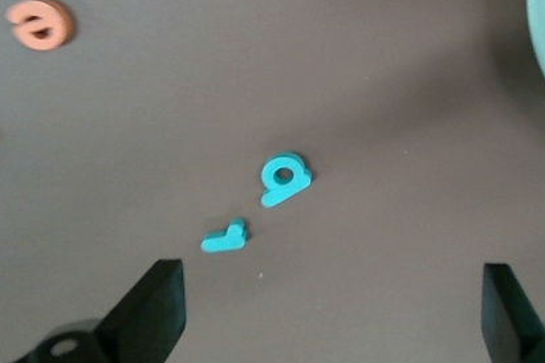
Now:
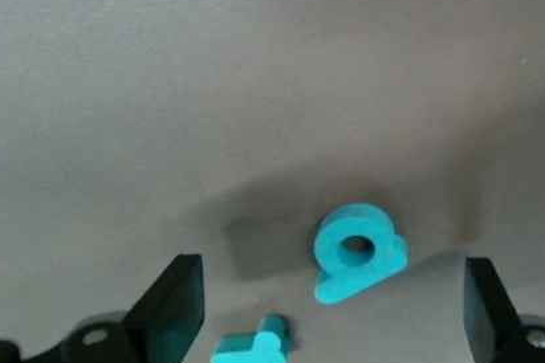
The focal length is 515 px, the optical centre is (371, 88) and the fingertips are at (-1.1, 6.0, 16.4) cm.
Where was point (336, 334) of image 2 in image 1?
[274, 224]
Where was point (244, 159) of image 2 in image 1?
[223, 128]
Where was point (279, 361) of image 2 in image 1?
[241, 242]
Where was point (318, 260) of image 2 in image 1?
[263, 182]
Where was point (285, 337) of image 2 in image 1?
[244, 228]
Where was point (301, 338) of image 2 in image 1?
[254, 227]
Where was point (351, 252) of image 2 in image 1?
[281, 177]
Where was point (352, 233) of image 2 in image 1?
[281, 166]
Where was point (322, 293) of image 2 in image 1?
[265, 201]
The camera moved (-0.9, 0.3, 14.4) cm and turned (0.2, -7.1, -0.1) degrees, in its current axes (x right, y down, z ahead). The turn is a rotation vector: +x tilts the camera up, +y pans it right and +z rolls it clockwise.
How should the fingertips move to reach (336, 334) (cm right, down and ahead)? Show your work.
Same point in image 1: (274, 224)
Lens distortion: small
Without the rotation = (274, 224) rotated by (-0.2, 7.1, 0.1) degrees = (339, 224)
Disparity in y = 224 − 334 = -110 px
Pixels from centre = 224 − 88 = 136 px
Depth = (focal length × move down − pixels from centre × move ahead) / disparity = (515 × 0.3 − 136 × 14.4) / (-110) = (154.5 − 1958.4) / (-110) = -1803.9 / (-110) = 16.4 cm
Right of the camera = (x − centre x) × depth / focal length = (336 − 371) × 16.4 / 515 = -1.1 cm
Down from the camera = (y − centre y) × depth / focal length = (334 − 88) × 16.4 / 515 = 7.8 cm
From the fingertips = (right, down, depth) − fingertips = (-1.1, 7.8, 16.4) − (-1.1, 6.0, 16.4) = (0.0, 1.8, 0.0) cm
Between the fingers? no
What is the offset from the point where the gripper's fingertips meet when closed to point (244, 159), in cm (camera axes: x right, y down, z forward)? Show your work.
Same point in image 1: (223, 128)
Lens distortion: small
Without the rotation = (223, 128) rotated by (-0.2, 7.1, 0.1) degrees = (290, 129)
Disparity in x = 290 − 244 = 46 px
Pixels from centre = 290 − 371 = -81 px
Depth = (focal length × move right − pixels from centre × move ahead) / disparity = (515 × (-0.9) − (-81) × 14.4) / 46 = (-463.5 − (-1166.4)) / 46 = 702.9 / 46 = 15.3 cm
Right of the camera = (x − centre x) × depth / focal length = (244 − 371) × 15.3 / 515 = -3.8 cm
Down from the camera = (y − centre y) × depth / focal length = (159 − 88) × 15.3 / 515 = 2.1 cm
From the fingertips = (right, down, depth) − fingertips = (-3.8, 2.1, 15.3) − (-1.1, 6.0, 16.4) = (-2.7, -3.9, -1.1) cm
Between the fingers? no
